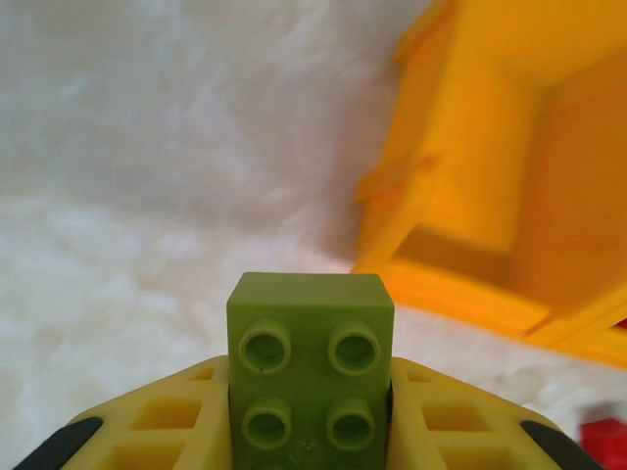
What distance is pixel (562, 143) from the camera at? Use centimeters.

22.8 centimeters.

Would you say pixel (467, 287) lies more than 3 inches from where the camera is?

Yep.

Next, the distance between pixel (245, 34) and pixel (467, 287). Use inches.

7.0 inches.

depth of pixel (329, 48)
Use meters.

0.224 meters.

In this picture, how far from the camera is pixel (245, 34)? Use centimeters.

21.3 centimeters.

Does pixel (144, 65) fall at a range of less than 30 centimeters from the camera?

Yep.

